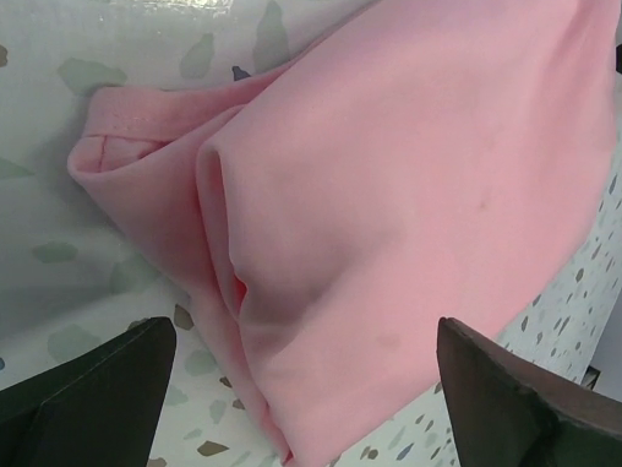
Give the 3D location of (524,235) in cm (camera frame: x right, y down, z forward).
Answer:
(11.6, 0.1, 25.4)

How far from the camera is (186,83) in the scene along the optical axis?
15.1cm

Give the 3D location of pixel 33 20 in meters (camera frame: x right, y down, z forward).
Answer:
(-0.068, -0.052, 0.121)

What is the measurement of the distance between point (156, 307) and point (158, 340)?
42 millimetres

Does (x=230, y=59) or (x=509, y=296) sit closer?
(x=230, y=59)

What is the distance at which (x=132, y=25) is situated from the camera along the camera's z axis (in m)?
0.135

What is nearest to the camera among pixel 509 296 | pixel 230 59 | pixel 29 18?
pixel 29 18

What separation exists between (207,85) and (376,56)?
0.055 m

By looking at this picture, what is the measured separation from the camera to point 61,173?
0.137 metres

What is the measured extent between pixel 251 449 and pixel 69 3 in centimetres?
20.5

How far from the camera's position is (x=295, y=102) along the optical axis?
0.139 meters

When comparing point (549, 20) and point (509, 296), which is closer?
point (549, 20)

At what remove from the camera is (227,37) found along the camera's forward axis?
0.154 meters

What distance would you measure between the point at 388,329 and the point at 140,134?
5.04 inches

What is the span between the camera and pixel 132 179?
0.130m

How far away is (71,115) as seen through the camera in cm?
13.4

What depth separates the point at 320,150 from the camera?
0.488 feet

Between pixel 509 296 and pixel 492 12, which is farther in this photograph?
pixel 509 296

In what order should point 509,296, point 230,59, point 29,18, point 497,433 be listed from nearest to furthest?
point 497,433, point 29,18, point 230,59, point 509,296

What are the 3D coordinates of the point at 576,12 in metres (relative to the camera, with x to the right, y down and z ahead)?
(0.119, -0.099, 0.211)

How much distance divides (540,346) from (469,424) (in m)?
0.438

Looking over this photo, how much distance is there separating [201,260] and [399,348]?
0.109 metres

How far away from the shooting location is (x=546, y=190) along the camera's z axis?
25.1cm
